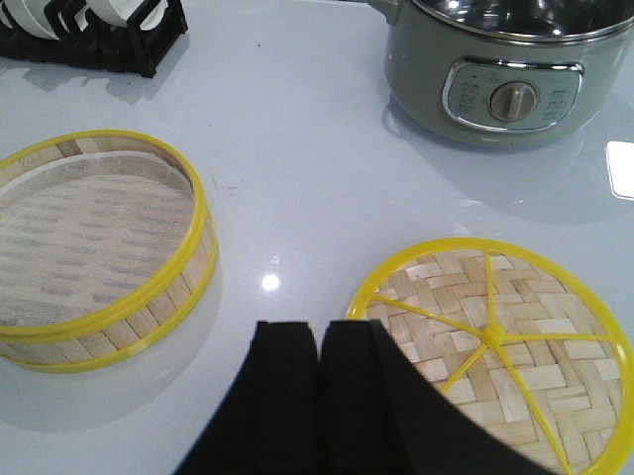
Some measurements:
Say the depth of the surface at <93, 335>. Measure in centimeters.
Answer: 36 centimeters.
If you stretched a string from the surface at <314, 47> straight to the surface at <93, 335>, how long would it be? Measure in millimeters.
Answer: 478 millimeters.
